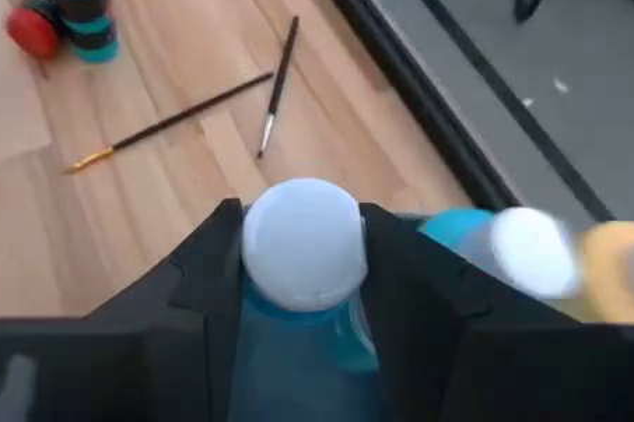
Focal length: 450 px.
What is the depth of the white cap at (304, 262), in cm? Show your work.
Actual span ≈ 2.6 cm
Edges: (295, 180), (310, 310)
Span in pixels = √((310 − 295)² + (310 − 180)²) = 131 px
Depth = focal length × actual span / span in pixels = 450 × 2.6 / 131 = 8.9 cm
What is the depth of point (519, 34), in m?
1.642
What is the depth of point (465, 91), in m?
1.486
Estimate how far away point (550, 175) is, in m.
1.389
